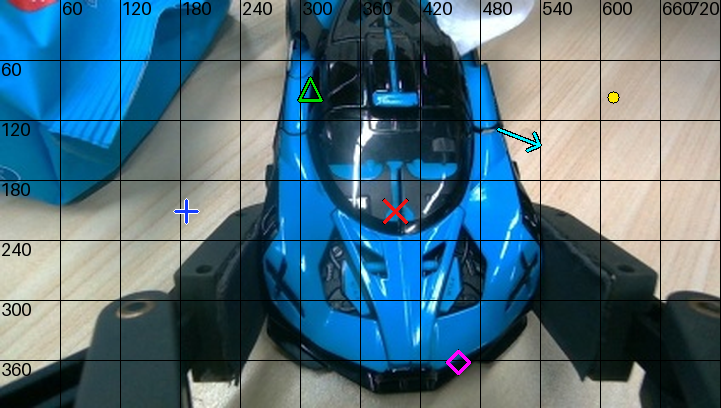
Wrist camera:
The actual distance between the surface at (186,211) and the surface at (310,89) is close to 0.054 m.
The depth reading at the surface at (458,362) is 0.081 m.
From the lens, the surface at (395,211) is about 0.090 m away.
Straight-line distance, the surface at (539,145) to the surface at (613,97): 0.044 m.
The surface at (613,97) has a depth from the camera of 0.146 m.
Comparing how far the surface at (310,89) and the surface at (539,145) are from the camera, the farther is the surface at (539,145).
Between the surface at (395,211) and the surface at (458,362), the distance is 0.037 m.
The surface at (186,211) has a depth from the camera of 0.115 m.
